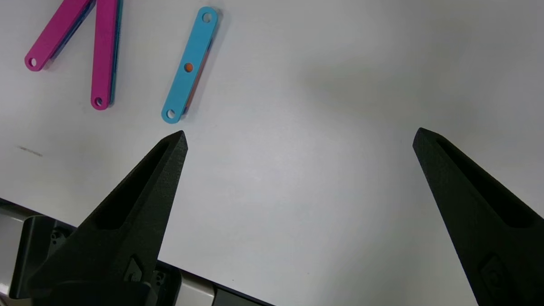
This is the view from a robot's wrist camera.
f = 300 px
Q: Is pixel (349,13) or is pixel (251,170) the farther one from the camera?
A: Pixel (251,170)
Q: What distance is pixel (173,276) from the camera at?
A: About 0.432 metres
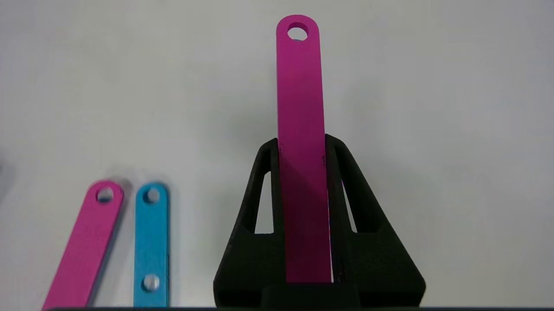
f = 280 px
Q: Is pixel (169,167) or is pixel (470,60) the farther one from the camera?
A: Pixel (470,60)
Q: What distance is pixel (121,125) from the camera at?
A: About 0.188 metres
